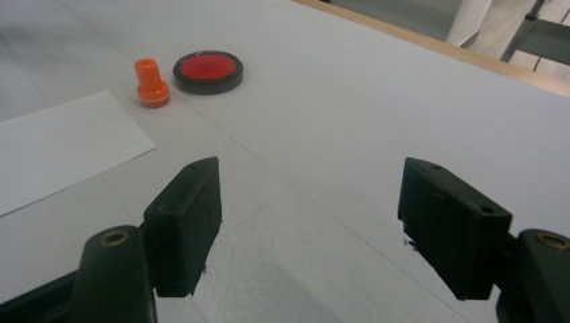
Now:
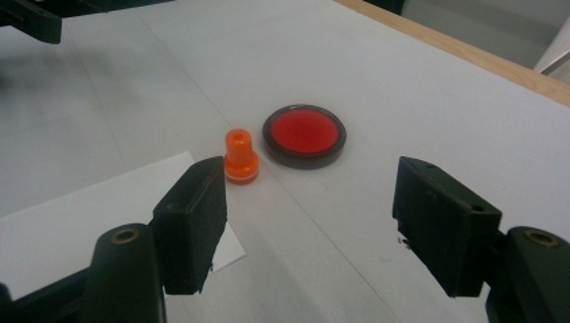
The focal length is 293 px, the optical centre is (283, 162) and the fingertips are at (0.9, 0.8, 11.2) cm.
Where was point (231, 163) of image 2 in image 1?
[142, 88]
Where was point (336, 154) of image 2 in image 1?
[236, 81]
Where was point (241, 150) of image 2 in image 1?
[149, 74]
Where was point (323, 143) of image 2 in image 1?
[223, 73]
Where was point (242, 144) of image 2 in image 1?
[149, 68]
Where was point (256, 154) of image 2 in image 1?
[165, 83]
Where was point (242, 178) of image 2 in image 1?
[154, 100]
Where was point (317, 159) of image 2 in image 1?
[219, 85]
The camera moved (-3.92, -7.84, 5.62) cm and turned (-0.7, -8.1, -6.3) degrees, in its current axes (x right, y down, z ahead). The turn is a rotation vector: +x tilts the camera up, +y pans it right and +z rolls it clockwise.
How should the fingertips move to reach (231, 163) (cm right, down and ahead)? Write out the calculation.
In image 1: (142, 88)
Lens distortion: small
Corrected for the turn = (142, 88) rotated by (0.7, 8.1, 6.3) degrees = (198, 76)
Shift in y = 76 - 163 = -87 px
Pixels from centre = 76 - 162 = -86 px
Depth = (focal length × move down - pixels from centre × move ahead) / shift = (293 × (-7.84) - (-86) × 5.62) / (-87) = (-2297.12 - (-483.32)) / (-87) = -1813.8 / (-87) = 20.8 cm
Right of the camera = (x - centre x) × depth / focal length = (231 - 283) × 20.8 / 293 = -3.7 cm
Down from the camera = (y - centre y) × depth / focal length = (163 - 162) × 20.8 / 293 = 0.1 cm
From the fingertips = (right, down, depth) - fingertips = (-3.7, 0.1, 20.8) - (0.9, 0.8, 11.2) = (-4.6, -0.7, 9.6) cm
Between the fingers? no
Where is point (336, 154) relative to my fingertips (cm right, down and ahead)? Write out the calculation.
In image 1: (236, 81)
Lens distortion: small
Corrected for the turn = (236, 81) rotated by (0.7, 8.1, 6.3) degrees = (287, 76)
Shift in y = 76 - 154 = -78 px
Pixels from centre = 76 - 162 = -86 px
Depth = (focal length × move down - pixels from centre × move ahead) / shift = (293 × (-7.84) - (-86) × 5.62) / (-78) = (-2297.12 - (-483.32)) / (-78) = -1813.8 / (-78) = 23.3 cm
Right of the camera = (x - centre x) × depth / focal length = (336 - 283) × 23.3 / 293 = 4.2 cm
Down from the camera = (y - centre y) × depth / focal length = (154 - 162) × 23.3 / 293 = -0.6 cm
From the fingertips = (right, down, depth) - fingertips = (4.2, -0.6, 23.3) - (0.9, 0.8, 11.2) = (3.3, -1.4, 12.1) cm
Between the fingers? no
